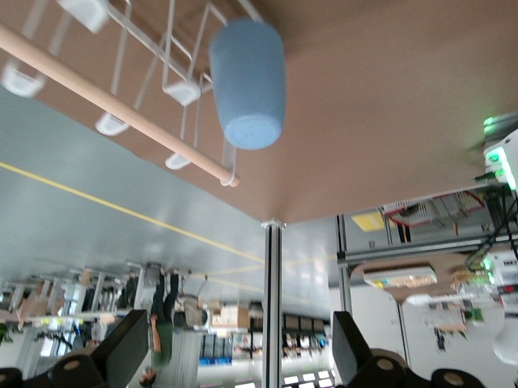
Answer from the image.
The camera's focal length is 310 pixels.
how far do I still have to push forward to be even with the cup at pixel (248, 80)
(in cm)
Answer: 13.0 cm from the fingertips.
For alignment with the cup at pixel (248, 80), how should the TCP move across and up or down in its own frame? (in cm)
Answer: Shift 0.1 cm to the left and 15.6 cm up.
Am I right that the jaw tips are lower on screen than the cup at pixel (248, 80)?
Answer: Yes.
